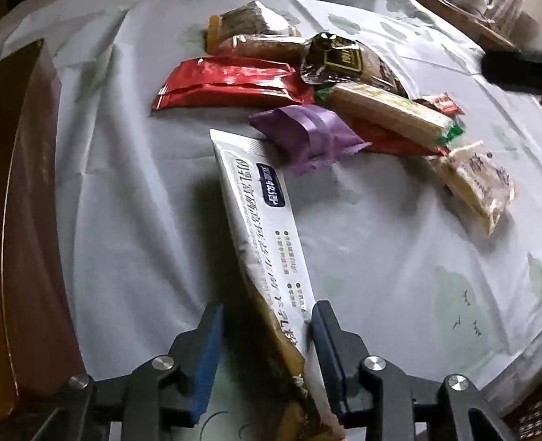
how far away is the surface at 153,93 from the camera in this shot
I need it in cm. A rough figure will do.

Roughly 19 cm.

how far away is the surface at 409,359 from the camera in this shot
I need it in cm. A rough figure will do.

Roughly 13 cm.

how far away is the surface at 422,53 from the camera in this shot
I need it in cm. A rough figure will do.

Roughly 34 cm.

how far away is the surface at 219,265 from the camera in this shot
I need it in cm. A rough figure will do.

Roughly 14 cm.

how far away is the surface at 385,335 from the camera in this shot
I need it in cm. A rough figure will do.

Roughly 13 cm.

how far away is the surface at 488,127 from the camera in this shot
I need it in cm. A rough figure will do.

Roughly 27 cm.

